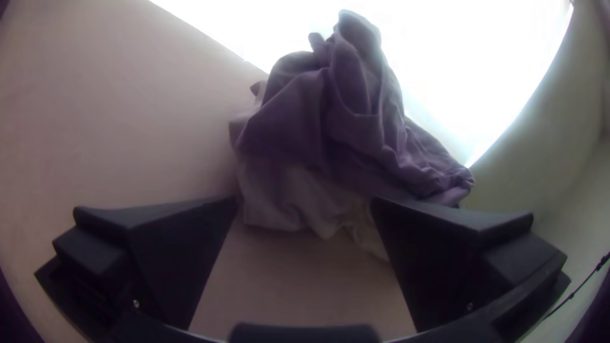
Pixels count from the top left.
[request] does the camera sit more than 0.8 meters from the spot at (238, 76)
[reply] Nope.
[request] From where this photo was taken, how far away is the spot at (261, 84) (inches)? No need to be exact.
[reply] 11 inches.
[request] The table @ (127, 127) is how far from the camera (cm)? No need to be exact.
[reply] 17 centimeters.
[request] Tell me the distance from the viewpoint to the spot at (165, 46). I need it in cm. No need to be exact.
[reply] 31 centimeters.
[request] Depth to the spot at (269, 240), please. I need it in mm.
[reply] 190 millimeters.
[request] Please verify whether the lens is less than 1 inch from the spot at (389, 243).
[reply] Nope.
